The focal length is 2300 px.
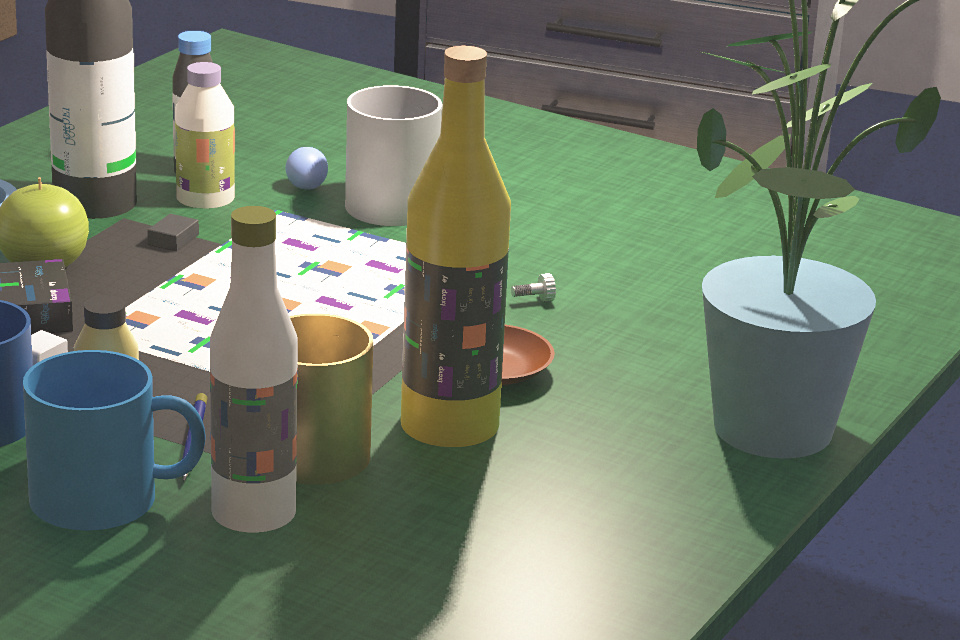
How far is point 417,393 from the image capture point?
1.73 m

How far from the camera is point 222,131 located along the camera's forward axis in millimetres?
2086

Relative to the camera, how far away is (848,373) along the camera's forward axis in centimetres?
172.7

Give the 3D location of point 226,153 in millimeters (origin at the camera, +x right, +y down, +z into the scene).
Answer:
(-231, -152, 2100)

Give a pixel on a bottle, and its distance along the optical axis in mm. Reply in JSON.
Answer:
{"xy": [204, 140], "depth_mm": 2083}

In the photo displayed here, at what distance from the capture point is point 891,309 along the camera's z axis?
78.16 inches

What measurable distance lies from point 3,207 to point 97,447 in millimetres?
432

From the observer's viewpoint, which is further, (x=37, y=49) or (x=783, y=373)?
(x=37, y=49)

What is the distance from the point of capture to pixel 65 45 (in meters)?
2.01

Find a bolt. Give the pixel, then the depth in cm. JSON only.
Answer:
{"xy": [539, 288], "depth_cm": 195.9}

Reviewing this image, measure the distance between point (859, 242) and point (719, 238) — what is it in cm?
12.9

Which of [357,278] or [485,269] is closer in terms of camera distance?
[485,269]

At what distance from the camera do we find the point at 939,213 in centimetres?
217.5

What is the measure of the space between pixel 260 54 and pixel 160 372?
2.404ft

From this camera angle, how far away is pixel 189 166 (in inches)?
82.55

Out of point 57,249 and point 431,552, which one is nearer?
point 431,552

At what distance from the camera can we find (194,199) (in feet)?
6.92

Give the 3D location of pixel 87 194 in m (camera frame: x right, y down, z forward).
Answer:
(-0.353, -0.113, 2.071)

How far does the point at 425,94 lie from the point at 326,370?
1.761 ft
